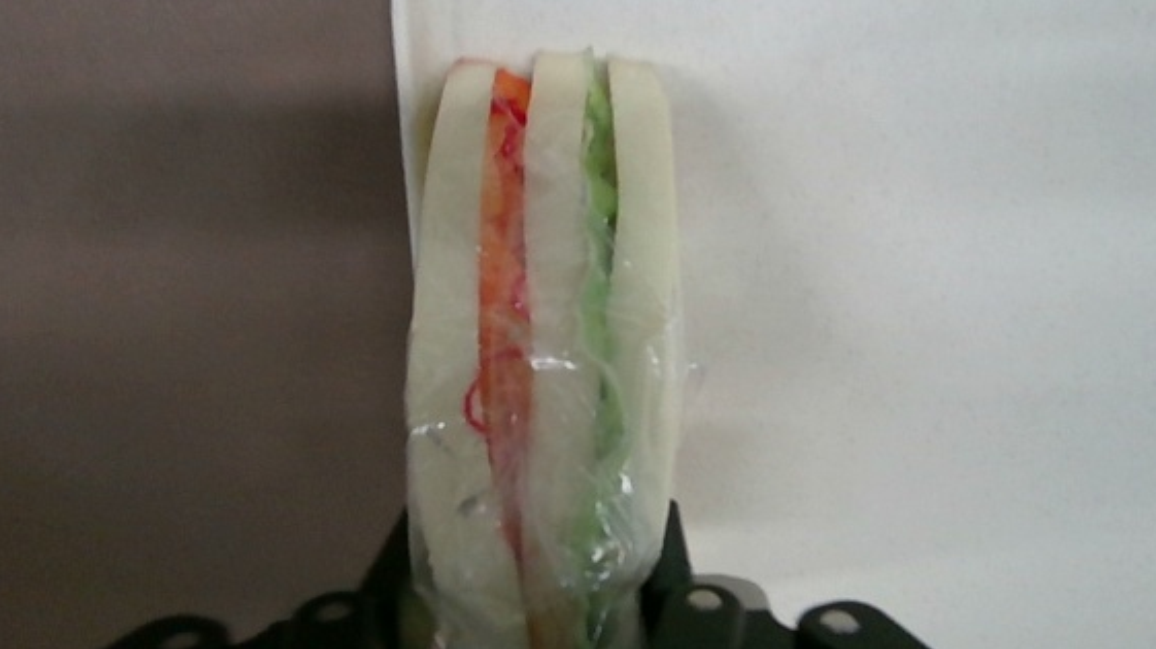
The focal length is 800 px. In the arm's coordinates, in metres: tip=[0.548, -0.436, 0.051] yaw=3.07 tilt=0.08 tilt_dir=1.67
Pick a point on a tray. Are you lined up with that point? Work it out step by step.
Tray: at (983, 81)
Spot straight below the gripper: (585, 527)
Error right in the picture ≈ 0.093 m
Error up in the picture ≈ 0.088 m
Picture right, in the arm's axes = (cos(yaw), sin(yaw)) = (cos(3.07), sin(3.07)) = (-0.997, 0.072)
Picture up, in the arm's axes = (-sin(yaw), cos(yaw)) = (-0.072, -0.997)
Move = error right · picture right + error up · picture up = 0.093 · (-0.997, 0.072) + 0.088 · (-0.072, -0.997) = (-0.099, -0.081) m
Goal = tip + move = (0.548, -0.436) + (-0.099, -0.081) = (0.449, -0.517) m
Distance to move = √((-0.099)² + (-0.081)²) = 0.128 m
Lined up (within 0.02 m)? 0.128 ≥ 0.02, so no
